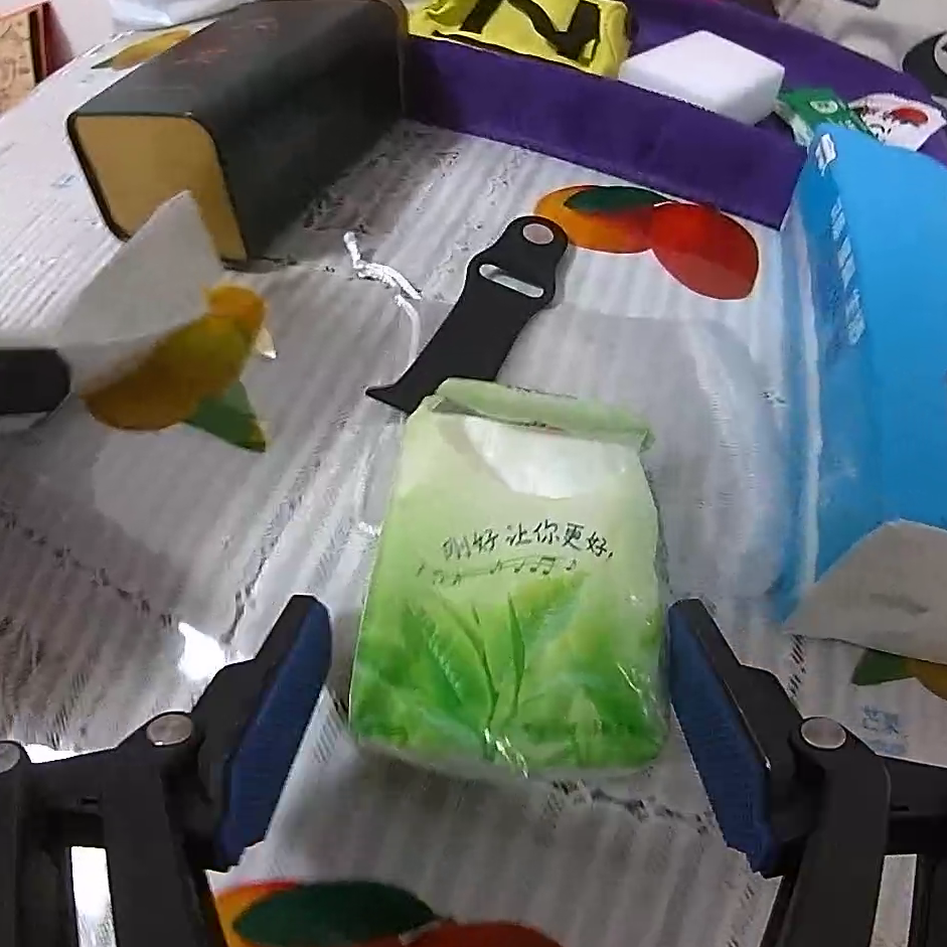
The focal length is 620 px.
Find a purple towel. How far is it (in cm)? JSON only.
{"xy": [583, 98], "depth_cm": 21.1}
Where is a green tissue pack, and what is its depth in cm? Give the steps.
Position in the image: (512, 591)
Opposite edges: (371, 561), (665, 609)
Size in pixels = sqrt((665 - 371)^2 + (609 - 561)^2) = 298 px
Real size: about 5.5 cm
Depth = focal length * real size / size in pixels = 620 * 5.5 / 298 = 11.4 cm
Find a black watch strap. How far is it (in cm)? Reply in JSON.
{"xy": [482, 319], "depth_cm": 17.8}
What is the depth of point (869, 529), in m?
0.093
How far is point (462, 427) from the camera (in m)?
0.125
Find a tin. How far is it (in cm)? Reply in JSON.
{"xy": [271, 98], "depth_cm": 16.3}
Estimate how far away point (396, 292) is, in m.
0.187
